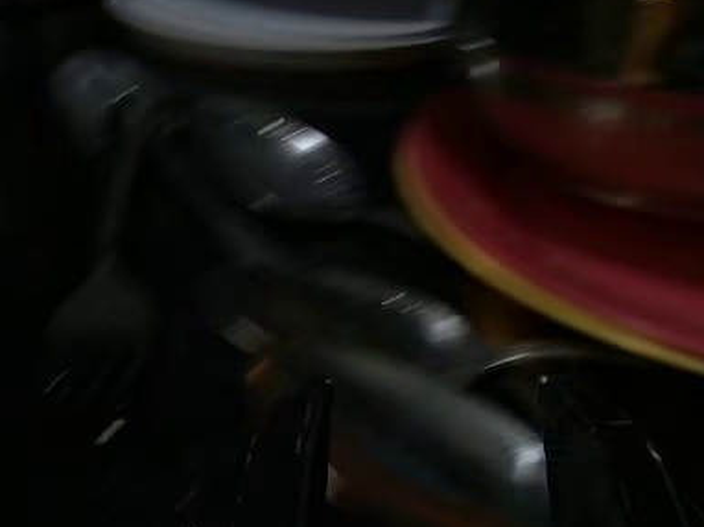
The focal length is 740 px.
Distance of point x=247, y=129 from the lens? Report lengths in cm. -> About 23.6 centimeters.
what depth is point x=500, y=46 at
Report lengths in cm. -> About 18.5 centimeters.
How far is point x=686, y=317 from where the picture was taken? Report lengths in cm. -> About 16.1 centimeters.
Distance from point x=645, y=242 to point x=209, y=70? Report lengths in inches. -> About 9.1 inches.
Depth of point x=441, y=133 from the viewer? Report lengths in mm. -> About 218 millimeters.
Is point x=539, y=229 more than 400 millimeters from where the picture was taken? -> No.
